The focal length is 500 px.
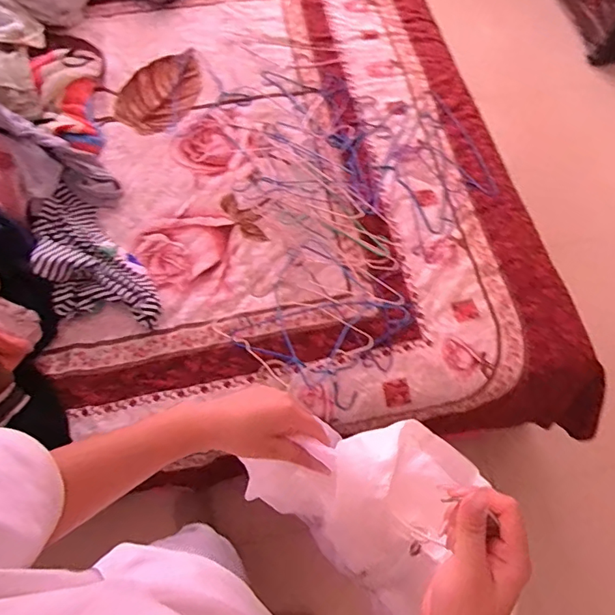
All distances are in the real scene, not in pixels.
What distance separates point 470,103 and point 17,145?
128.5 centimetres

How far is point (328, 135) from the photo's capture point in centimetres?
144.0

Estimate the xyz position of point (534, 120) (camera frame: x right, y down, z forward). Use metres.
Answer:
(1.062, -0.876, 2.318)

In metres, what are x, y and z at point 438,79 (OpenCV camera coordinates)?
(0.417, -0.728, 1.580)

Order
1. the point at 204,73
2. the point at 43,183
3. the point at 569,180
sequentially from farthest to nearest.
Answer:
the point at 569,180, the point at 204,73, the point at 43,183

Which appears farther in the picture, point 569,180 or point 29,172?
point 569,180

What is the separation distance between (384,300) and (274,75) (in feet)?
2.763

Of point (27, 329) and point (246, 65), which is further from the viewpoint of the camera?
point (246, 65)

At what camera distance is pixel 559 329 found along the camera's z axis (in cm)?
116.3

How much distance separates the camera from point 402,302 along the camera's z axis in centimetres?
119.1

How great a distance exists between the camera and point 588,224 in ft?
6.805

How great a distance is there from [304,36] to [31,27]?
32.96 inches

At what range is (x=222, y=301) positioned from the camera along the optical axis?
3.942 ft

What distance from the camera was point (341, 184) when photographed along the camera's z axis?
4.454ft

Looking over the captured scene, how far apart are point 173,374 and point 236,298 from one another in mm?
233

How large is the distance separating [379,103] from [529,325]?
0.799 meters

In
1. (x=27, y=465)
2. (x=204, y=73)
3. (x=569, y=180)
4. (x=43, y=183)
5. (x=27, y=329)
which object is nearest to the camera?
(x=27, y=465)

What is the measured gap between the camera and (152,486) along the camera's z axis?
53.08 inches

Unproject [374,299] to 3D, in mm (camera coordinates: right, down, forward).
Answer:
(161, -20, 1196)

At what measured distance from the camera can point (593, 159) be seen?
7.041ft

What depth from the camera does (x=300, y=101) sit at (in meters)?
1.498

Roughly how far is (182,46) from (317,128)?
56.8cm

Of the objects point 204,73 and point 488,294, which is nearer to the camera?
point 488,294
